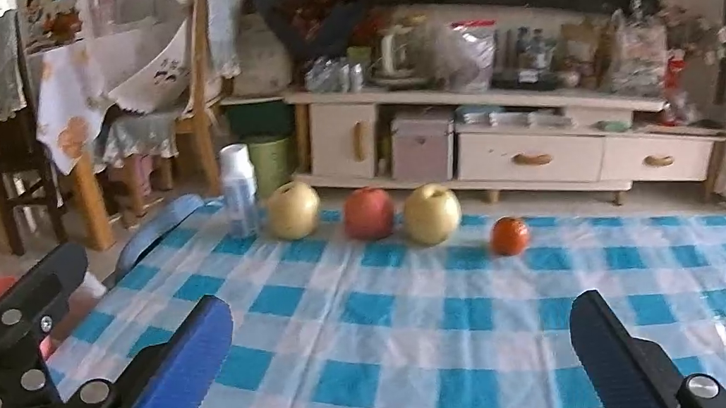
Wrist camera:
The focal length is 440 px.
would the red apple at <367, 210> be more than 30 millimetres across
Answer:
Yes.
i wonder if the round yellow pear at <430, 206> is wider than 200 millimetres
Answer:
No.
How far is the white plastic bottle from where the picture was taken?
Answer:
I'd say 581 millimetres.
